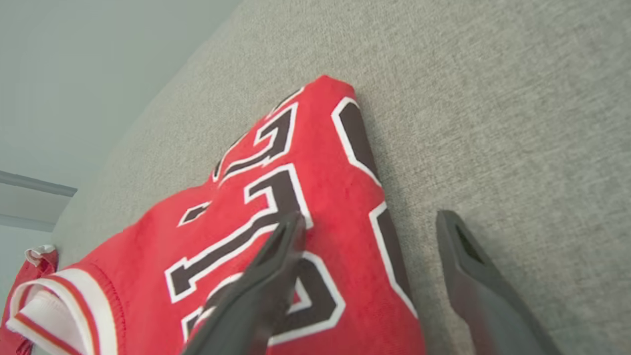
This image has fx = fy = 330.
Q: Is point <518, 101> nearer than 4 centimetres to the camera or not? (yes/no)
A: No.
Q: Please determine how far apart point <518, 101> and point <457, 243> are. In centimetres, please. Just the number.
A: 5.3
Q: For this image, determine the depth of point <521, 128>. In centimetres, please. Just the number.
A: 9.8
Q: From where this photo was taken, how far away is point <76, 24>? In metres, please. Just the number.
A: 0.621
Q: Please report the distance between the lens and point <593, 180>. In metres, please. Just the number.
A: 0.082
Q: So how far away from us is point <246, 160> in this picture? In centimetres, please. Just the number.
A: 13.4
